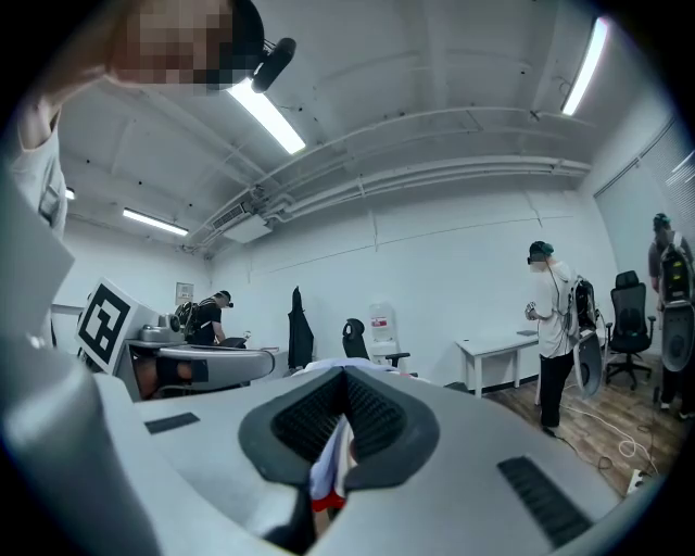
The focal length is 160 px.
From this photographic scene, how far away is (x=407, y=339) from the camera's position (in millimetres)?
1805

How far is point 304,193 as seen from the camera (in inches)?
90.38

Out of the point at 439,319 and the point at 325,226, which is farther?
the point at 325,226

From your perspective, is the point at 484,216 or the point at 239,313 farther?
the point at 239,313

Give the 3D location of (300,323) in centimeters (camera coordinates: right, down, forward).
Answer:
(-61.6, 52.8, 204.0)

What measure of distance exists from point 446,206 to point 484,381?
2.212m

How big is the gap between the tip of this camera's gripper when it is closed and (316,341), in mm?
2265

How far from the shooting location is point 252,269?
2.896 m

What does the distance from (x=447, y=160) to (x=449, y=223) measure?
74.9 centimetres

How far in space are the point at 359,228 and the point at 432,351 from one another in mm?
1833

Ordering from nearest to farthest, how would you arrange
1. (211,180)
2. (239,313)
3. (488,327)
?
(488,327), (211,180), (239,313)

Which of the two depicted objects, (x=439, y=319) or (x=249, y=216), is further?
(x=249, y=216)

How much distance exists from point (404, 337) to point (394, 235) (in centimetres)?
128.4

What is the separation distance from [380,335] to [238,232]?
2774mm

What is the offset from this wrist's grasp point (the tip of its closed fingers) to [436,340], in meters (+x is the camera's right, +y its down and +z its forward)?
(1.022, 0.615, 1.583)

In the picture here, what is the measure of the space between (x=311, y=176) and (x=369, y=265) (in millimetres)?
1472

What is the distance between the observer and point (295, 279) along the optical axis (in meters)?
2.487

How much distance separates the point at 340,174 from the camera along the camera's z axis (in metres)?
2.270

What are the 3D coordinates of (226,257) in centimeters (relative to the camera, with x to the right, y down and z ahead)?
(-287.4, -58.3, 333.1)

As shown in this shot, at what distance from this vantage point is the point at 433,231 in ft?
6.077

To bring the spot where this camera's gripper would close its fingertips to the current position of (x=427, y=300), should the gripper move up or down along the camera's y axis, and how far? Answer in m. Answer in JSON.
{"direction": "down", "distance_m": 0.155}

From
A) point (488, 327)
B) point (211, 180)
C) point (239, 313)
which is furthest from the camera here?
point (239, 313)

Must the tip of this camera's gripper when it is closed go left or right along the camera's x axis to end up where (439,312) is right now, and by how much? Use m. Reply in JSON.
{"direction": "right", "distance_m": 1.058}

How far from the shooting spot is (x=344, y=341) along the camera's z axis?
1176 mm

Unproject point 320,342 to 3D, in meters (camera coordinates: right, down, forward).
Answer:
(-0.372, 0.834, 2.169)

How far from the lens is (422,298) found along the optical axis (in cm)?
180.7

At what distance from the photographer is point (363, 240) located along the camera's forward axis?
2.180 m
